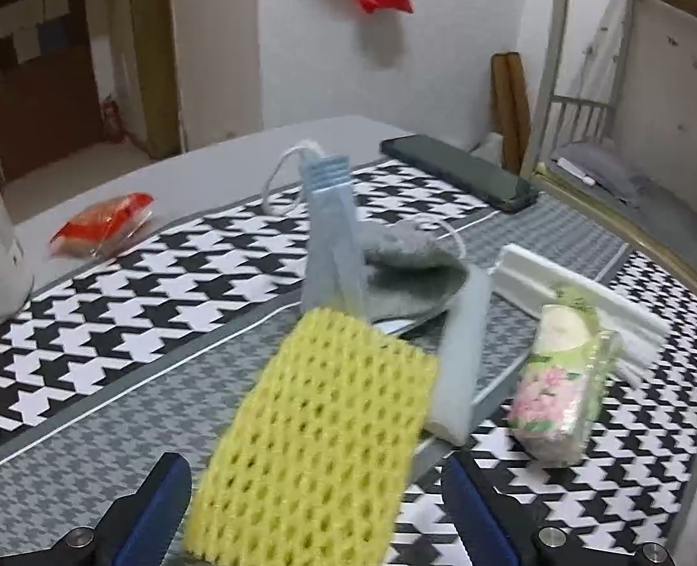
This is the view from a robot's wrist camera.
the spot at (153, 209) depth = 0.305 metres.
dist the spot at (81, 273) to the spot at (453, 165) = 0.345 metres.
the spot at (538, 499) distance to camera = 0.136 metres.
viewer distance to the spot at (338, 322) = 0.167 metres.
camera range to the spot at (258, 266) = 0.245 metres.
